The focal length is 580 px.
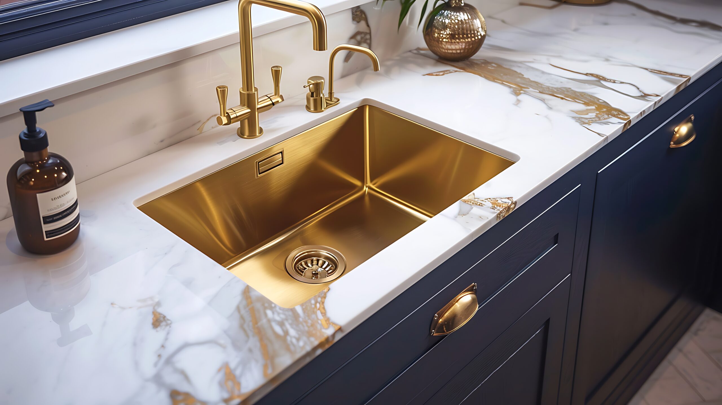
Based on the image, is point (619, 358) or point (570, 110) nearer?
point (570, 110)

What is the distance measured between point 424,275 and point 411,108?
1.76ft

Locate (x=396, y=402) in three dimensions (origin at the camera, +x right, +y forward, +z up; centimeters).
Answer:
(5, 89, -30)

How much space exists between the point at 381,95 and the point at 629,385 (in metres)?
1.23

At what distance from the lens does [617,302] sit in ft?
5.06

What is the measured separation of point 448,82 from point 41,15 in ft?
2.85

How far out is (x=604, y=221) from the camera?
132cm

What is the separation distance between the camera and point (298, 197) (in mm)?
1287

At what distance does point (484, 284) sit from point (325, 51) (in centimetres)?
69

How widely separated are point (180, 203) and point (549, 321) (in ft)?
2.61

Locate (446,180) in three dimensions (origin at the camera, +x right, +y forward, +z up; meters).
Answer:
(0.18, 1.27, 0.05)

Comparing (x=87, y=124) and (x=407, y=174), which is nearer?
(x=87, y=124)

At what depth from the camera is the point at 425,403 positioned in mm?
963

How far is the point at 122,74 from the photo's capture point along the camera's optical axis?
101 cm

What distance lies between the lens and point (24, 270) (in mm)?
828

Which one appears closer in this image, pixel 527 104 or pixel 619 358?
pixel 527 104

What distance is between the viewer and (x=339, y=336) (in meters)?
0.72

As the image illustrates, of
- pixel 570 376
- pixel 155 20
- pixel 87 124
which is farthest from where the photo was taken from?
pixel 570 376

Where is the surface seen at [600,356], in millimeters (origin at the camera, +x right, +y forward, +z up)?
(644, 1572, -415)

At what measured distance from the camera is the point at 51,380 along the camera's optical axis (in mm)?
665

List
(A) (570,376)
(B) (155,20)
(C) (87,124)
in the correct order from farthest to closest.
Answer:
(A) (570,376)
(B) (155,20)
(C) (87,124)

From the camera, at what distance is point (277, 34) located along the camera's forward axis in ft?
4.06

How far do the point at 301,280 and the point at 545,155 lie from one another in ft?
1.71
